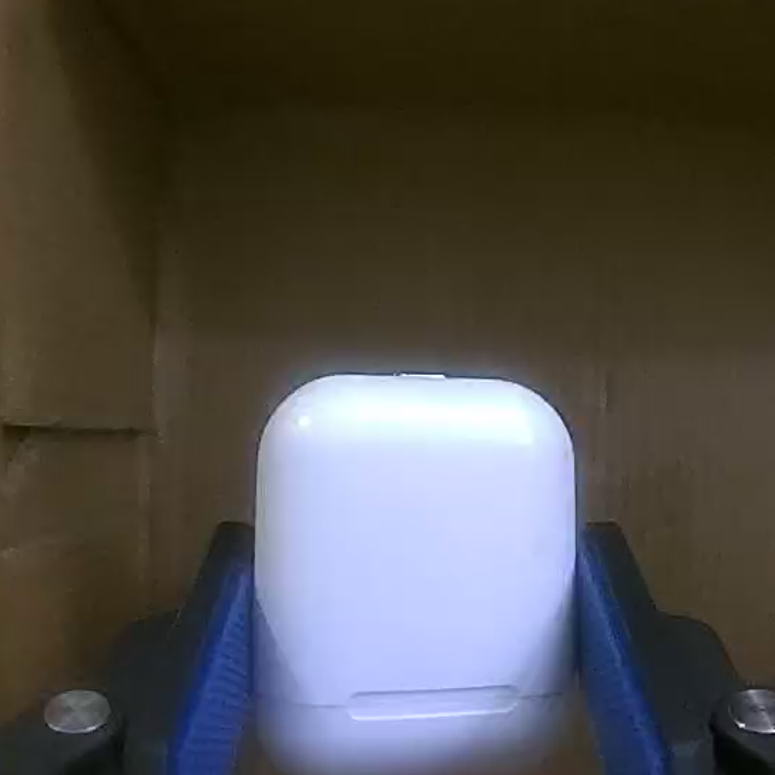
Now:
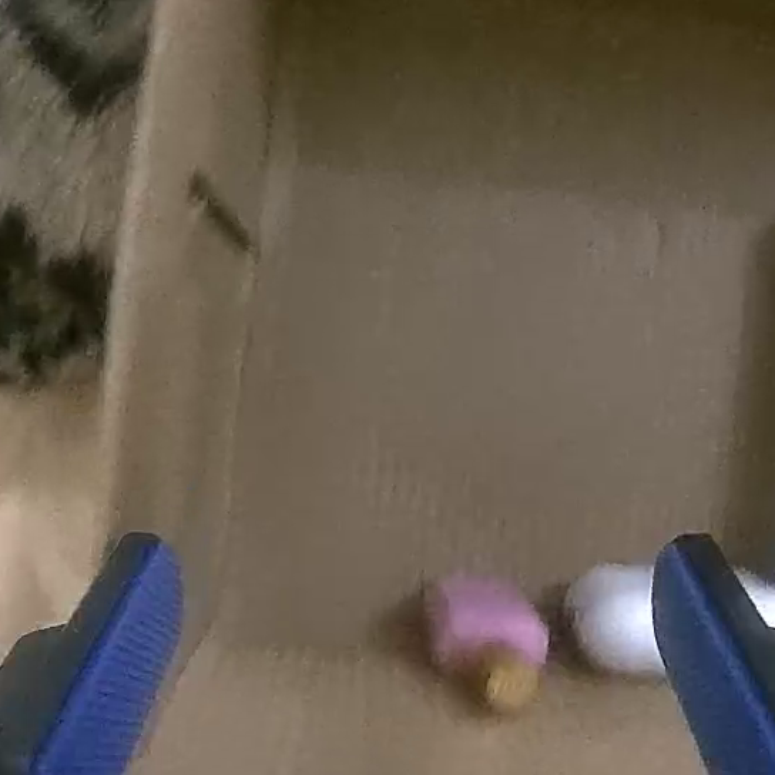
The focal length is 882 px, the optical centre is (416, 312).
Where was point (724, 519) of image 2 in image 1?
hidden
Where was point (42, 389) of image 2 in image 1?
out of view
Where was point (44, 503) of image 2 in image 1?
out of view
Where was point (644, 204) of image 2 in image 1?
[588, 349]
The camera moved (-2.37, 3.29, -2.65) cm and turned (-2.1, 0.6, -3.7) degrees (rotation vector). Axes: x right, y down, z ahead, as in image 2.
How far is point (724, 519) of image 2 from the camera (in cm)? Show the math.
Same point in image 1: hidden, so can't triangulate
Depth ≈ 22.0 cm
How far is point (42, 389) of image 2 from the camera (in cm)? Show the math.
Same point in image 1: out of view, so can't triangulate
Depth ≈ 22.9 cm
